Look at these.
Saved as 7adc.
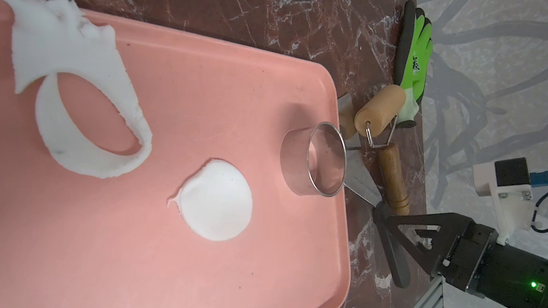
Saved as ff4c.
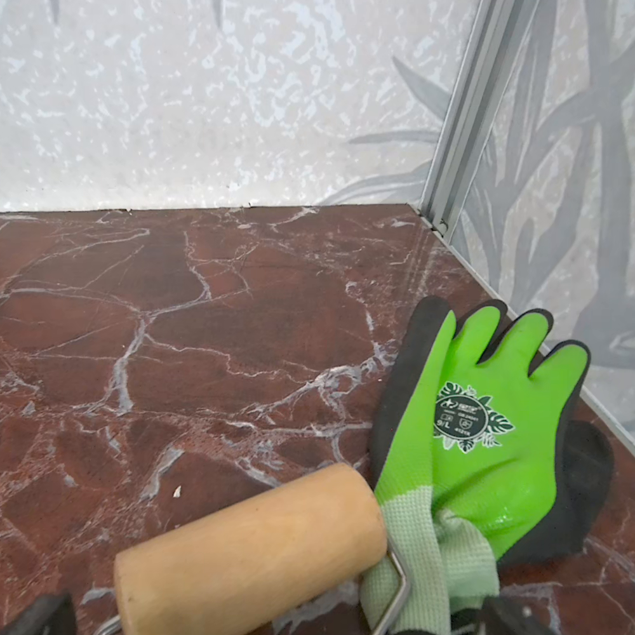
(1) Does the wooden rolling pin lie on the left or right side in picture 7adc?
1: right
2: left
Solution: 1
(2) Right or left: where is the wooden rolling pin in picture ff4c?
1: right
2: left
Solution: 2
